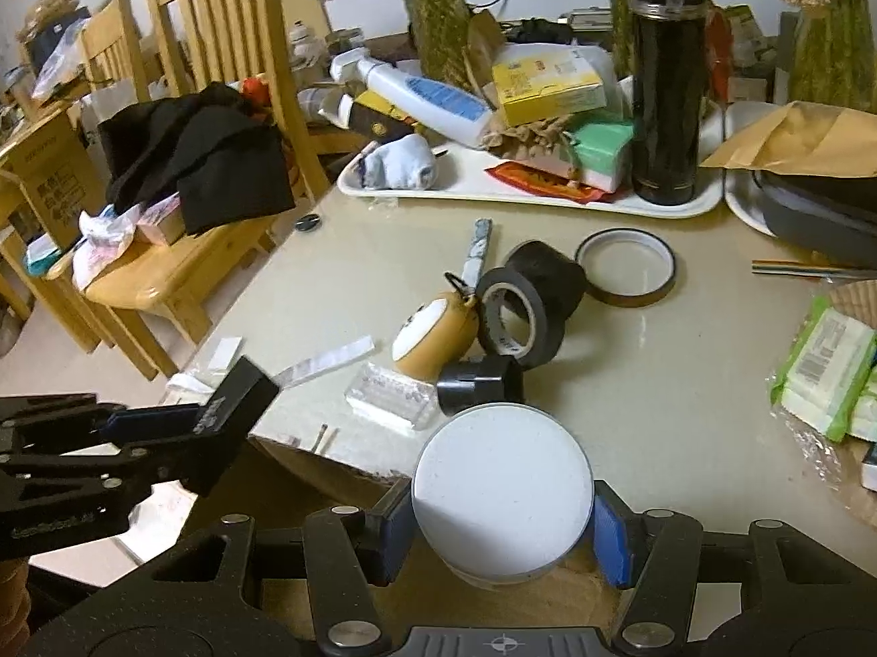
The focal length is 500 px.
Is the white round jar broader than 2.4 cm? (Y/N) Y
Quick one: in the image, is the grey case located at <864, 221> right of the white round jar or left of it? Right
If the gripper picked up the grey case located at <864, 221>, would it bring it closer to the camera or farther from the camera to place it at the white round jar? Closer
